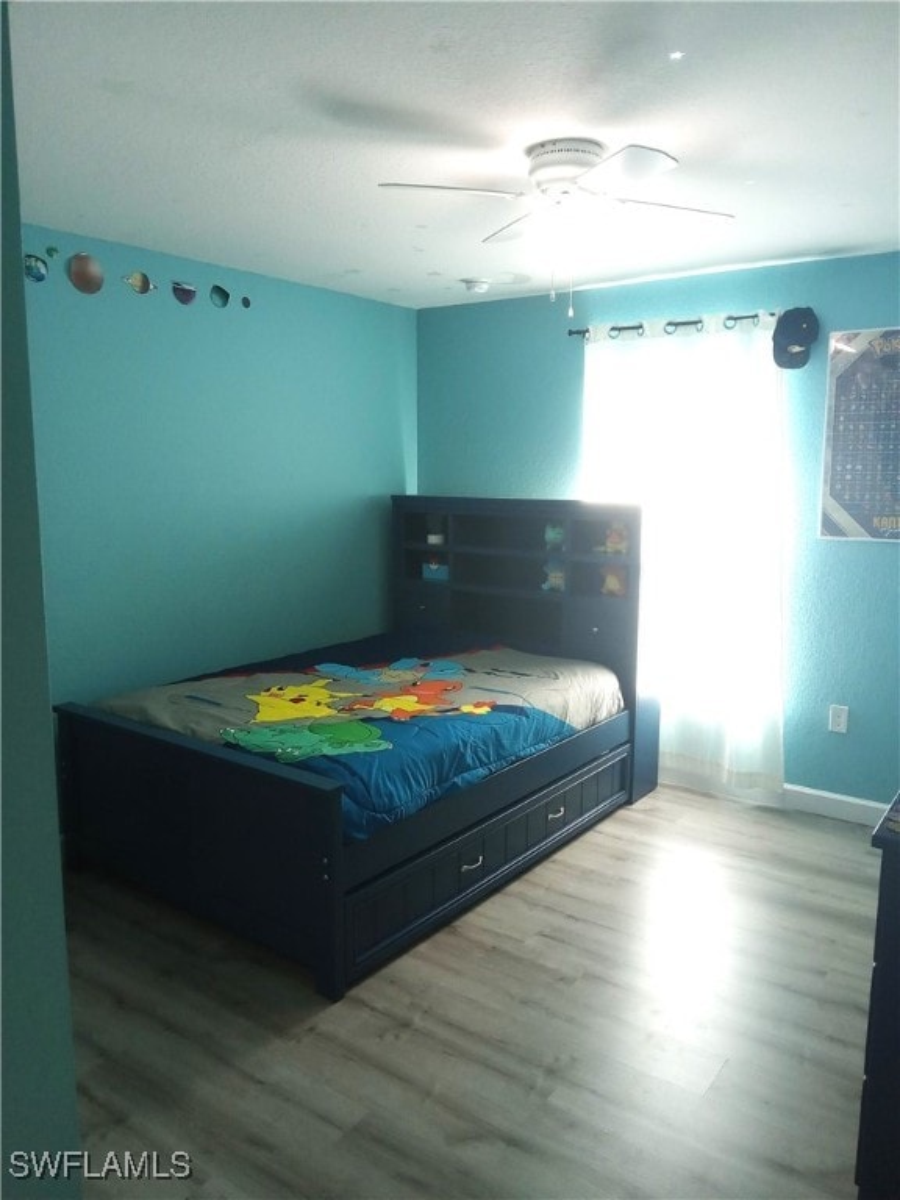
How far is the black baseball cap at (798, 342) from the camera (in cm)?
352.9
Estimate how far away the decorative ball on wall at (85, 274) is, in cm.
317.4
